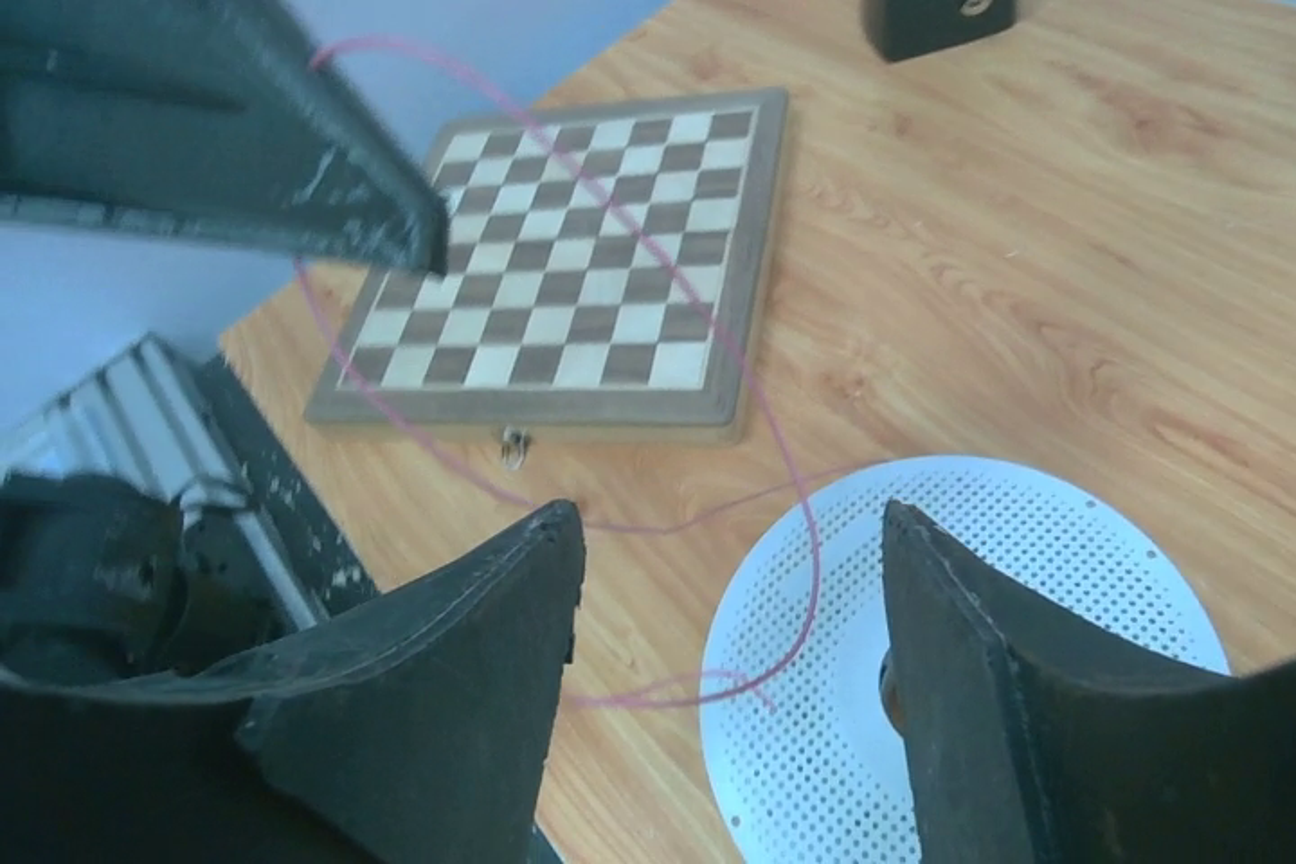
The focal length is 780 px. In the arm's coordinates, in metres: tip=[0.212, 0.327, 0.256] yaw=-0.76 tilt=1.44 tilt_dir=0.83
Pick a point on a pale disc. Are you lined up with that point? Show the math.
Pale disc: at (809, 756)
Spot straight below the gripper: (831, 716)
Offset right in the image ≈ -0.010 m
Offset up in the image ≈ -0.014 m
Image right, in the arm's axes = (cos(yaw), sin(yaw)) = (cos(-0.76), sin(-0.76)) = (0.725, -0.689)
Image up, in the arm's axes = (-sin(yaw), cos(yaw)) = (0.689, 0.725)
Move = offset right * image right + offset up * image up = -0.010 * (0.725, -0.689) + (-0.014) * (0.689, 0.725) = (-0.017, -0.003) m
Target = tip + move = (0.212, 0.327) + (-0.017, -0.003) = (0.195, 0.324) m
Distance to move = sqrt((-0.017)^2 + (-0.003)^2) = 0.017 m
Lined up (within 0.02 m)? 0.017 < 0.02, so yes
